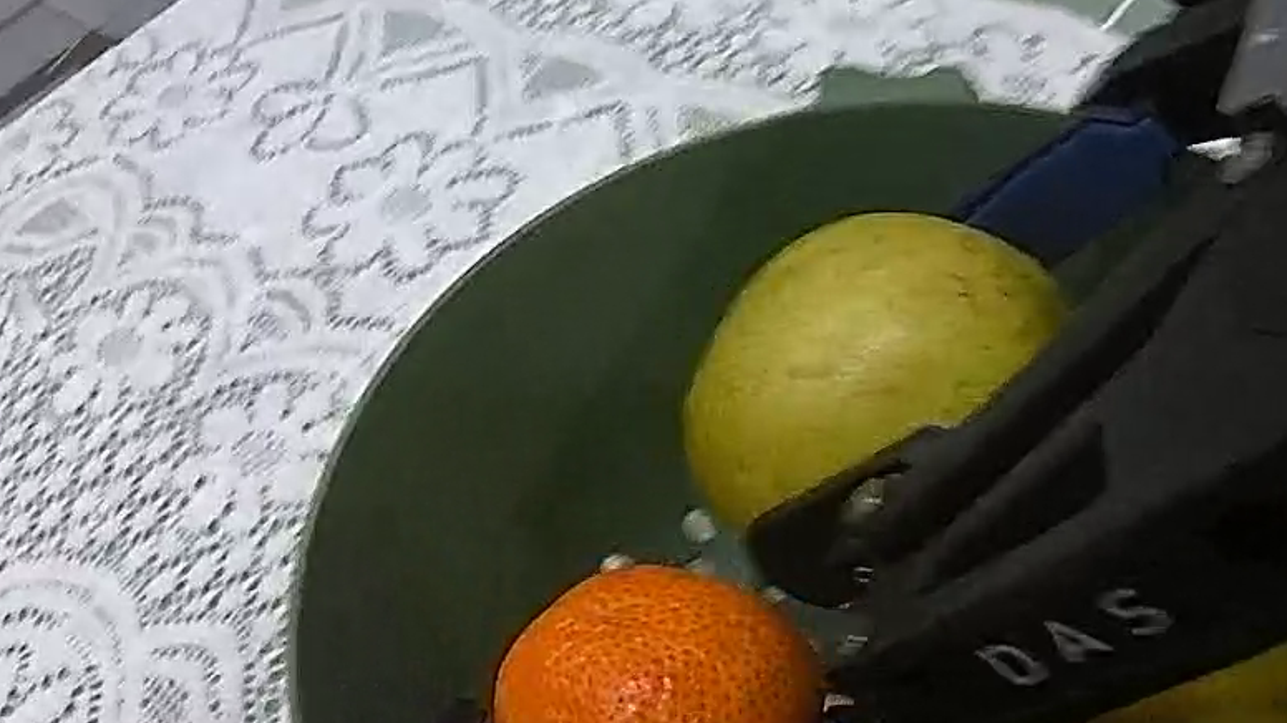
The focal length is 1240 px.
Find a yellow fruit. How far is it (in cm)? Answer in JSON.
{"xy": [878, 327], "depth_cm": 18.1}
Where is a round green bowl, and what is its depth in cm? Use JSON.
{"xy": [509, 453], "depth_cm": 22.2}
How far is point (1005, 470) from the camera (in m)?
0.125
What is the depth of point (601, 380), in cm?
23.4
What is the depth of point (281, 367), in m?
0.330
